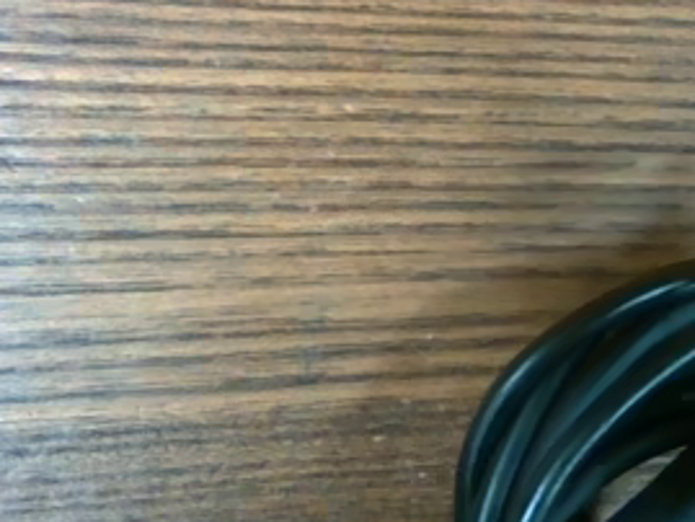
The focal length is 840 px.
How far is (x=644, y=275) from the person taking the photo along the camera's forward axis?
0.320 ft

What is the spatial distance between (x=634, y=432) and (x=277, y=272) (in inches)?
1.86

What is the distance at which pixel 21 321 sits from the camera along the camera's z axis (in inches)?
4.06

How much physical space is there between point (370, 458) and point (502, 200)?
0.04m

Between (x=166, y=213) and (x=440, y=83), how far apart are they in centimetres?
3.7

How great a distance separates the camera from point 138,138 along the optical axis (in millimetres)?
104

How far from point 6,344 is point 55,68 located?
3.2 centimetres

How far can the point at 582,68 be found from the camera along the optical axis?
10.7 centimetres

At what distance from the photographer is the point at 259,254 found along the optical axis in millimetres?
105

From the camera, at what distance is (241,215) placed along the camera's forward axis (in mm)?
104

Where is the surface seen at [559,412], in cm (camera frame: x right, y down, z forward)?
(2.4, 1.7, 9.3)

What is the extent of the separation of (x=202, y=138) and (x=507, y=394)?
4.7 cm

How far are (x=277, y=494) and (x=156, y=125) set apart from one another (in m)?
0.05

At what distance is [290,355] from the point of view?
0.343ft

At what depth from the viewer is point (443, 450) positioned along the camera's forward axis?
105mm

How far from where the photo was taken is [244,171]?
10.4cm

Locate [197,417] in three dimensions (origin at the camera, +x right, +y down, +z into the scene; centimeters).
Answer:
(-1.7, 1.9, 10.4)

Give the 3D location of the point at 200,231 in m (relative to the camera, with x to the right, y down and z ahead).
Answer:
(-0.017, -0.003, 0.104)
